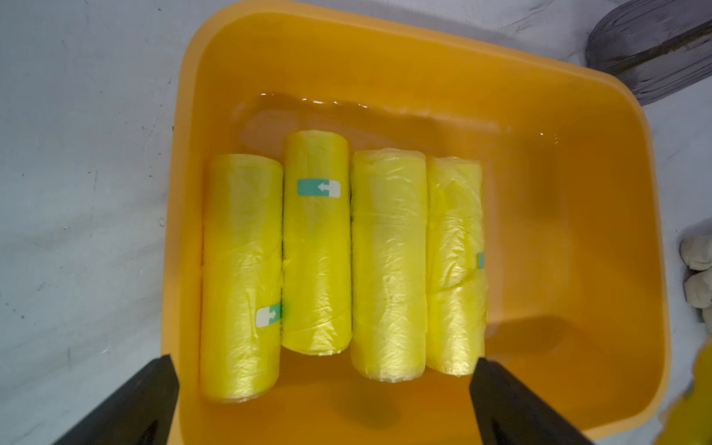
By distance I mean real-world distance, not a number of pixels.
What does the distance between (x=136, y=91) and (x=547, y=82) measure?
0.989 ft

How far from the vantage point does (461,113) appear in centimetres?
26.7

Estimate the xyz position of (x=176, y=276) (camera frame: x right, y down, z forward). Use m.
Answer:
(-0.086, 0.024, 0.138)

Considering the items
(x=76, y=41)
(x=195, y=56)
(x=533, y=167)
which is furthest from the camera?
(x=533, y=167)

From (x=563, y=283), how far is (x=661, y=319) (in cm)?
6.6

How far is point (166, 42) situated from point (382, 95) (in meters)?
0.163

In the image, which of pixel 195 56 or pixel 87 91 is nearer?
pixel 195 56

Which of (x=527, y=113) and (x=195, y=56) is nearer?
(x=195, y=56)

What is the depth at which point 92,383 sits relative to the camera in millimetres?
176

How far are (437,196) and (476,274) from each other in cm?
5.5

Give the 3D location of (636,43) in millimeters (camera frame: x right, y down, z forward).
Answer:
(280, -169, 307)

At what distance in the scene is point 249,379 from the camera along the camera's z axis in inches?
6.31

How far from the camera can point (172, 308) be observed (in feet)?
0.447

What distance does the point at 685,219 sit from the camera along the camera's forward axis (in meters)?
0.383

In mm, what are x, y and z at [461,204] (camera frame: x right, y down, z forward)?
(70, -12, 203)

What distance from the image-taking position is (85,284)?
17.7cm

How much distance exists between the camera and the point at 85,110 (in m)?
0.181

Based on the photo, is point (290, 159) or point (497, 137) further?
point (497, 137)

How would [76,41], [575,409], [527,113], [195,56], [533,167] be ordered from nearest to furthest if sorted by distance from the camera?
[195,56], [76,41], [575,409], [527,113], [533,167]

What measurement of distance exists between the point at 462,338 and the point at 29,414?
26.4 cm

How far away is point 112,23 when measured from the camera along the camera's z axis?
7.39 inches

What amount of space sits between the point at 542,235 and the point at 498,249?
0.054 m

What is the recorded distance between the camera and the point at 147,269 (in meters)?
0.188
